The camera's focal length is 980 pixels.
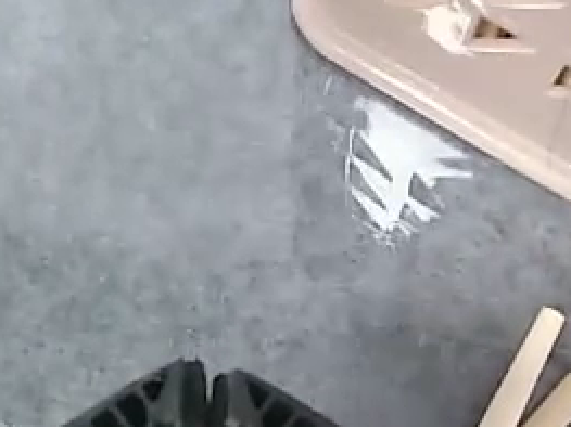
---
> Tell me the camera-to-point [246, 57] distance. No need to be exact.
205 millimetres
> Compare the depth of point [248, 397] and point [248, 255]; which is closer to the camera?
point [248, 397]
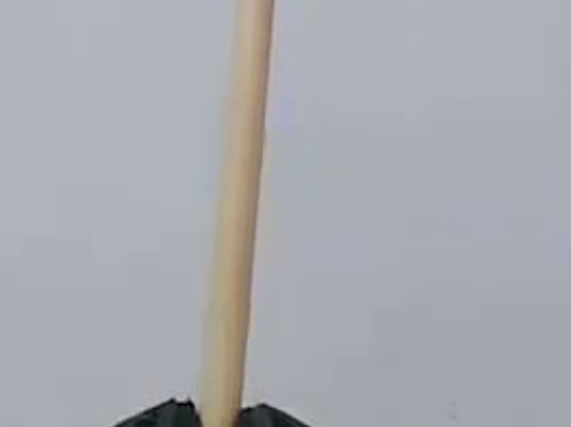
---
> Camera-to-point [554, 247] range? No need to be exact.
412 millimetres
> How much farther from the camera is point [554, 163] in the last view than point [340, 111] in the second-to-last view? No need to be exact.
205 millimetres
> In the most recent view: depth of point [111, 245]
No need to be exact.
417 millimetres
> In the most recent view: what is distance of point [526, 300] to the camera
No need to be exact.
416 millimetres
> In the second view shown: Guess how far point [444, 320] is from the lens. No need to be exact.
418 millimetres
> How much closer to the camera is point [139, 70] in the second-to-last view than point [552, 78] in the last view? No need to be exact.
197 millimetres
